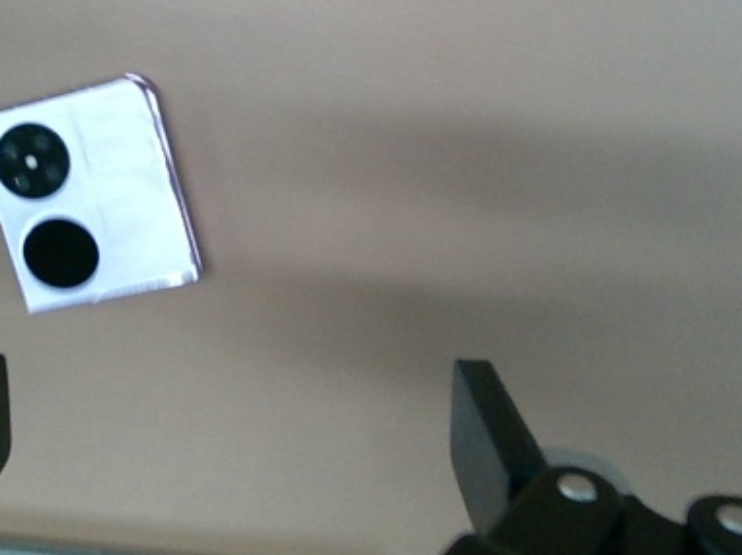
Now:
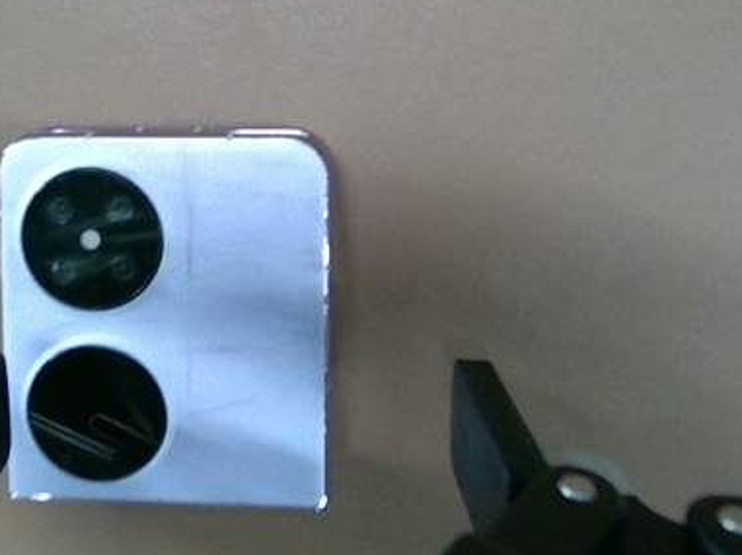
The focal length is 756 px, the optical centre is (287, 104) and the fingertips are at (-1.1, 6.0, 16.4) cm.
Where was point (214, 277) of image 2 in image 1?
[102, 166]
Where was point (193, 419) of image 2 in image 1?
[111, 242]
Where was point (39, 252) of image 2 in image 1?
[7, 175]
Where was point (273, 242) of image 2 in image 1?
[128, 140]
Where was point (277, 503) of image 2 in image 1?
[172, 278]
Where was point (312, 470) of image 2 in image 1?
[185, 256]
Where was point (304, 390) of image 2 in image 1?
[169, 213]
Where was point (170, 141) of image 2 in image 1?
[59, 98]
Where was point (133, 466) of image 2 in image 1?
[88, 277]
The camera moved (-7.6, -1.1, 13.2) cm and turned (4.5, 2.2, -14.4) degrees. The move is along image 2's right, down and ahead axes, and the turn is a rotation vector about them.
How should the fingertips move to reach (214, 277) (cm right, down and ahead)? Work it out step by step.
In image 1: (102, 166)
Lens distortion: small
With the camera's turn undone = (102, 166) rotated by (-4.5, -2.2, 14.4) degrees = (52, 174)
Shift in x = 52 - 214 = -162 px
Pixels from centre = 52 - 287 = -235 px
Depth = (focal length * move right - pixels from centre * move ahead) / shift = (756 * (-7.6) - (-235) * 13.2) / (-162) = (-5745.6 - (-3102)) / (-162) = -2643.6 / (-162) = 16.3 cm
Right of the camera = (x - centre x) * depth / focal length = (214 - 287) * 16.3 / 756 = -1.6 cm
Down from the camera = (y - centre y) * depth / focal length = (277 - 104) * 16.3 / 756 = 3.7 cm
From the fingertips = (right, down, depth) - fingertips = (-1.6, 3.7, 16.3) - (-1.1, 6.0, 16.4) = (-0.5, -2.3, -0.1) cm
Would closing now pinch that exact spot? no
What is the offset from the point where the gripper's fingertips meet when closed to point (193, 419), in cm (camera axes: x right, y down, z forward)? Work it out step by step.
In image 1: (111, 242)
Lens distortion: small
With the camera's turn undone = (111, 242) rotated by (-4.5, -2.2, 14.4) degrees = (40, 252)
Shift in y = 252 - 419 = -167 px
Pixels from centre = 252 - 104 = 148 px
Depth = (focal length * move down - pixels from centre * move ahead) / shift = (756 * (-1.1) - 148 * 13.2) / (-167) = (-831.6 - 1953.6) / (-167) = -2785.2 / (-167) = 16.7 cm
Right of the camera = (x - centre x) * depth / focal length = (193 - 287) * 16.7 / 756 = -2.1 cm
Down from the camera = (y - centre y) * depth / focal length = (419 - 104) * 16.7 / 756 = 7.0 cm
From the fingertips = (right, down, depth) - fingertips = (-2.1, 7.0, 16.7) - (-1.1, 6.0, 16.4) = (-1.0, 1.0, 0.3) cm
Would closing now pinch that exact spot? maybe
